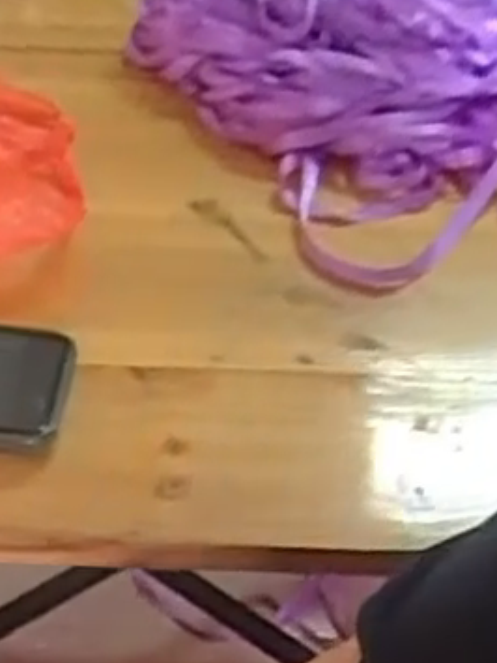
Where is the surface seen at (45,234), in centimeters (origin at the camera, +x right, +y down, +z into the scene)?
(-10.0, -4.8, 62.2)

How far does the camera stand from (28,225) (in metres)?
0.616

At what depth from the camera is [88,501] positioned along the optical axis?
0.527m

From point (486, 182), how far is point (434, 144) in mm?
40

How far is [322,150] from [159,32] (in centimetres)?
13.7

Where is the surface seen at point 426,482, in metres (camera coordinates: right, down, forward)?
(0.079, 0.067, 0.555)

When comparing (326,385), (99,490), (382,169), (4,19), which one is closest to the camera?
(99,490)

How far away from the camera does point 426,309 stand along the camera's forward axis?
65.8 centimetres

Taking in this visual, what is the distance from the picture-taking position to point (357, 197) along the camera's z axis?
70.5 centimetres

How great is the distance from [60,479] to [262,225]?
21.4cm

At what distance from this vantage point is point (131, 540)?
1.694 feet

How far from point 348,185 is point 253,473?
8.62 inches

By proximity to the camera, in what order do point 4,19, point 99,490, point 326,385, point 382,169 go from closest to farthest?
point 99,490 < point 326,385 < point 382,169 < point 4,19

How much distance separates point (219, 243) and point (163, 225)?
3.4cm

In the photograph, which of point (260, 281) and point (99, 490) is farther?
point (260, 281)

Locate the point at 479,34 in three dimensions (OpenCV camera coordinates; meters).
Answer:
(0.140, -0.180, 0.777)

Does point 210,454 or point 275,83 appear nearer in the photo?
point 210,454

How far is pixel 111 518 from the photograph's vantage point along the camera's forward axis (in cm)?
52.4

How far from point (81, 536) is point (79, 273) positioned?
172mm

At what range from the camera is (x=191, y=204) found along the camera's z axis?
0.693 meters

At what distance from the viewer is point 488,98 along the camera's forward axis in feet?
2.514

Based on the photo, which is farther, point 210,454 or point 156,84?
point 156,84

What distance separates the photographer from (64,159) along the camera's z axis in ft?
2.354
